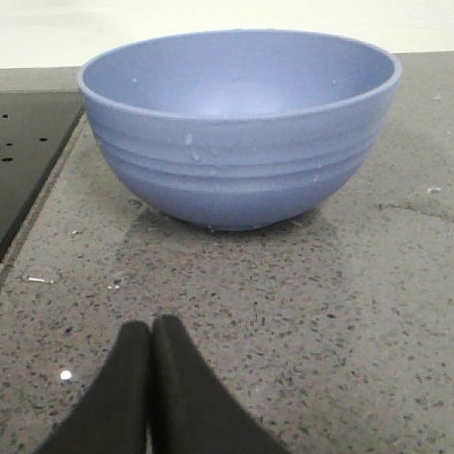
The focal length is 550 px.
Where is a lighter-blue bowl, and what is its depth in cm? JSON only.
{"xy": [241, 125], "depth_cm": 20.1}
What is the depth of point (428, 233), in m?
0.263
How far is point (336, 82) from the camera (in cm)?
29.5
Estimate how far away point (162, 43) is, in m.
0.322
